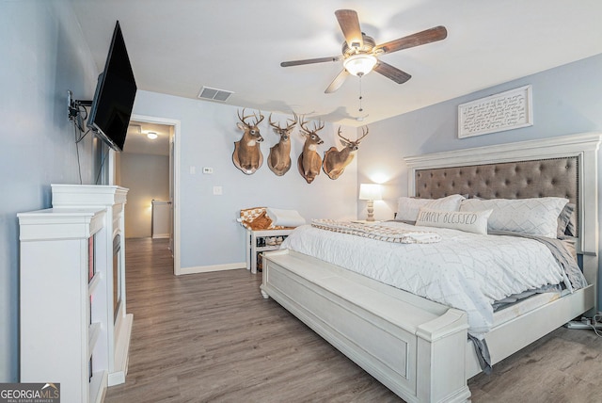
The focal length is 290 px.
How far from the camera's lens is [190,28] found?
2.32 meters

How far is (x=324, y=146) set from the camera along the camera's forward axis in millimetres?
5234

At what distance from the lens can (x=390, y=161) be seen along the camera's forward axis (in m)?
4.82

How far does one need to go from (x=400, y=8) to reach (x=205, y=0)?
1.36m

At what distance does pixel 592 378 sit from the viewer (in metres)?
1.78

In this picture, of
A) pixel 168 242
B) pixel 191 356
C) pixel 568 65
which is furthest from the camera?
pixel 168 242

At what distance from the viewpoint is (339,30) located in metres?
2.29

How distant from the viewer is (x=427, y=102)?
4.04 meters

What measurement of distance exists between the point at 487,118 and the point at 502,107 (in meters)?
0.18

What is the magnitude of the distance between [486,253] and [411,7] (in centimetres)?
176

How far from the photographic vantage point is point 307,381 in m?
1.72

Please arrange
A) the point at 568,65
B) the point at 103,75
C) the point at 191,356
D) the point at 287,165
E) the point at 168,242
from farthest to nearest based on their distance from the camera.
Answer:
the point at 168,242, the point at 287,165, the point at 568,65, the point at 191,356, the point at 103,75

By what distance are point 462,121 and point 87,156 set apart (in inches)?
165

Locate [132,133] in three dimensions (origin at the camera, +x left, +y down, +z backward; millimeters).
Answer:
(3318, -1340, -5652)

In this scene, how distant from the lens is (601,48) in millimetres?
2549

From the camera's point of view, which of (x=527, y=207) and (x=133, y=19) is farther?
(x=527, y=207)

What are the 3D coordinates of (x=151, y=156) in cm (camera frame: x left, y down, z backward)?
(421, -126, -812)

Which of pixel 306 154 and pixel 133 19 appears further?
pixel 306 154

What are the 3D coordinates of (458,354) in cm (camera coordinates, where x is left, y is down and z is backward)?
(-80, 77, -145)

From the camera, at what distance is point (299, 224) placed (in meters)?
4.52

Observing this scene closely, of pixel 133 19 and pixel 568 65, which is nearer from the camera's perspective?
pixel 133 19

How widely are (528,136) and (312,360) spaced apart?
10.5 ft

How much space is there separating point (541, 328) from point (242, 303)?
2.48m
